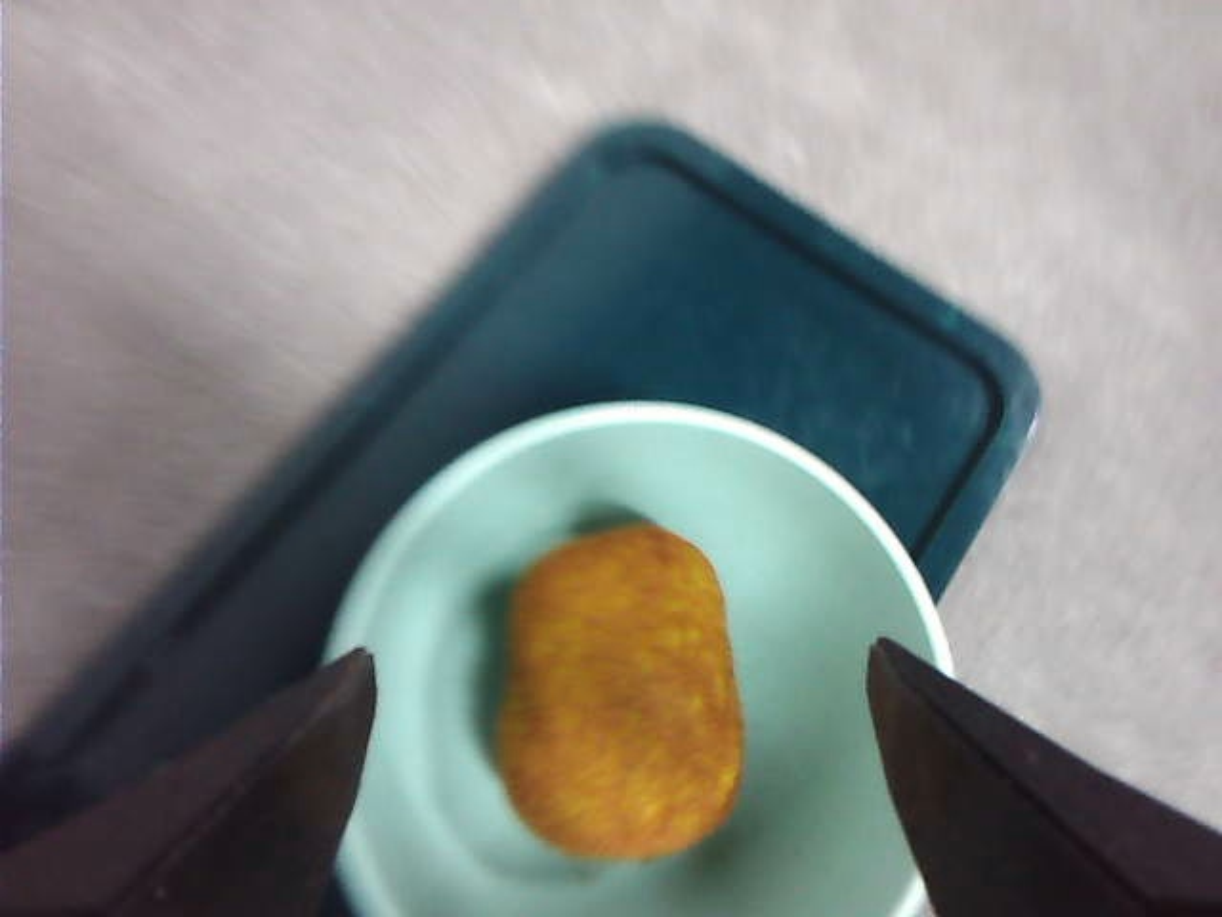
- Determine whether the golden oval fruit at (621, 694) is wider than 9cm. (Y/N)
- N
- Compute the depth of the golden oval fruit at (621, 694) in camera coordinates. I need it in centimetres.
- 18.0cm from the camera.
